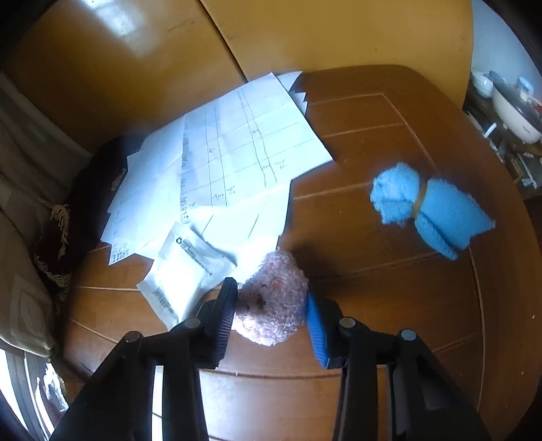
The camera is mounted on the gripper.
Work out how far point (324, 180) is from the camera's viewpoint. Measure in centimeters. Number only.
15.8
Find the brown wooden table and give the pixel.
(390, 305)
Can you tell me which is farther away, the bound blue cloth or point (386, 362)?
bound blue cloth
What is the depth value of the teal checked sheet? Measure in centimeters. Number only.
Not found.
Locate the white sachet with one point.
(183, 271)
